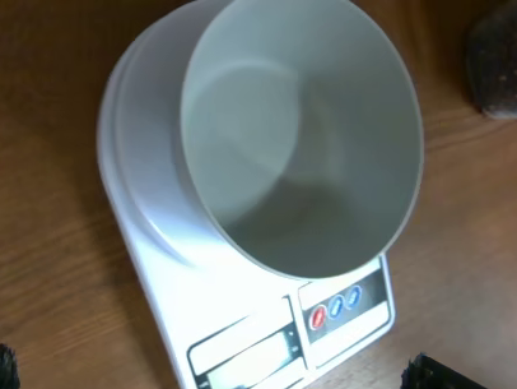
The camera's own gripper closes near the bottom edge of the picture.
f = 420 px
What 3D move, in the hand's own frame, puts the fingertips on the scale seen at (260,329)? You'd move 2.5cm right, 7.9cm down and 11.1cm forward.
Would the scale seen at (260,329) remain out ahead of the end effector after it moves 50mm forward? yes
